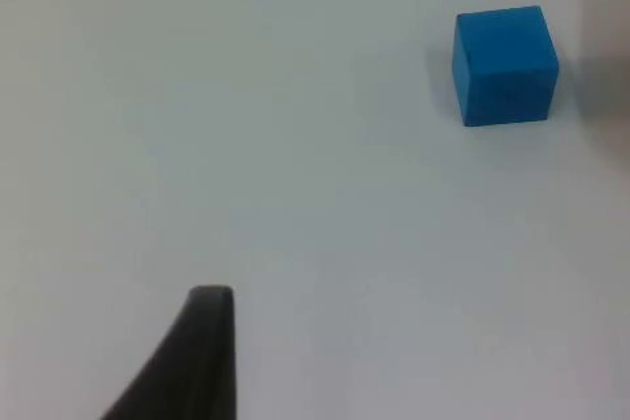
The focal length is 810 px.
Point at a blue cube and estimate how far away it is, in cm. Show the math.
Position in the image: (505, 53)
Edge pixels: (499, 11), (511, 121)
Size in pixels = sqrt((511 - 499)^2 + (121 - 11)^2) = 111 px
Actual size ≈ 6.6 cm
Distance = focal length * actual size / size in pixels = 810 * 6.6 / 111 = 48.2 cm
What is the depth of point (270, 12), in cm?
58.0
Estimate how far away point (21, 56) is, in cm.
58.4
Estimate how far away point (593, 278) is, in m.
0.421
